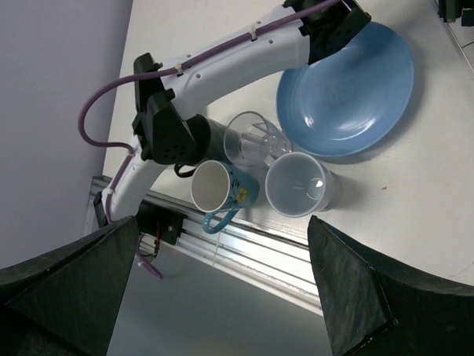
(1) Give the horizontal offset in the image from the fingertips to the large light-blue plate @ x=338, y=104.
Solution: Right: 164 mm.
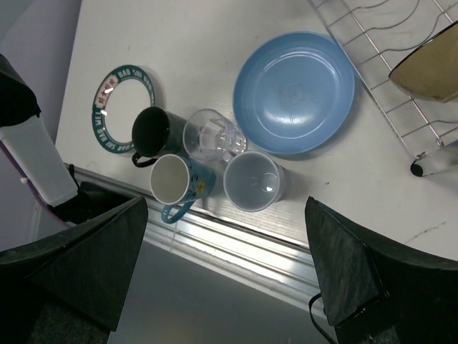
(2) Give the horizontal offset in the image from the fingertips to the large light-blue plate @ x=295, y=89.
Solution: Right: 103 mm.
